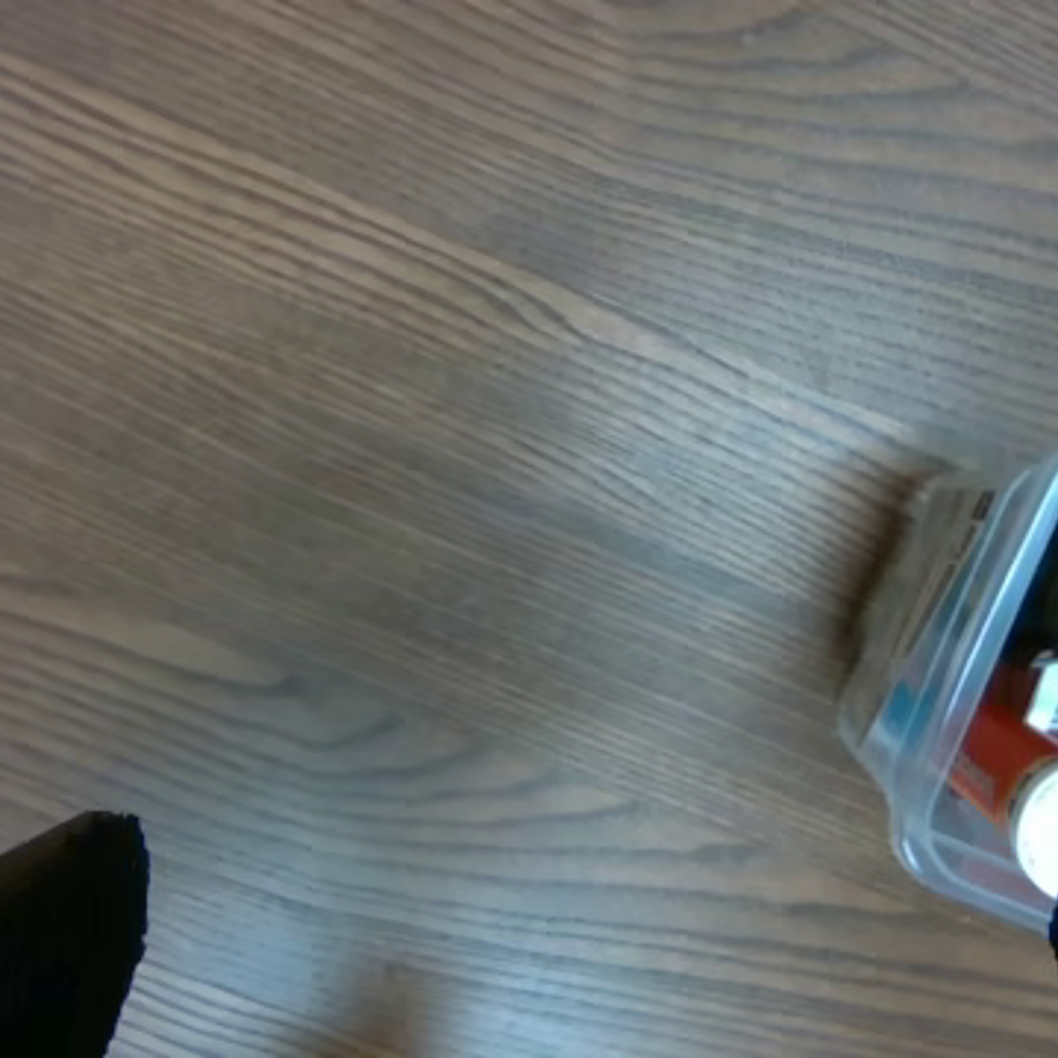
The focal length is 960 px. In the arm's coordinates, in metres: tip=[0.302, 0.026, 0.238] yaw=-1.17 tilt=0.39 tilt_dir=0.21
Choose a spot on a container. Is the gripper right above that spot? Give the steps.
Container: at (962, 618)
Where the gripper would land: (540, 573)
Offset right in the picture ≈ 0.113 m
Offset up in the picture ≈ -0.001 m
Picture right, in the arm's axes = (cos(yaw), sin(yaw)) = (cos(-1.17), sin(-1.17)) = (0.390, -0.921)
Picture up, in the arm's axes = (-sin(yaw), cos(yaw)) = (0.921, 0.390)
Move = offset right * picture right + offset up * picture up = 0.113 * (0.390, -0.921) + (-0.001) * (0.921, 0.390) = (0.043, -0.104) m
Target = tip + move = (0.302, 0.026) + (0.043, -0.104) = (0.345, -0.078) m
Length of the move = sqrt(0.043^2 + (-0.104)^2) = 0.113 m
Lined up (within 0.02 m)? 0.113 >= 0.02, so no
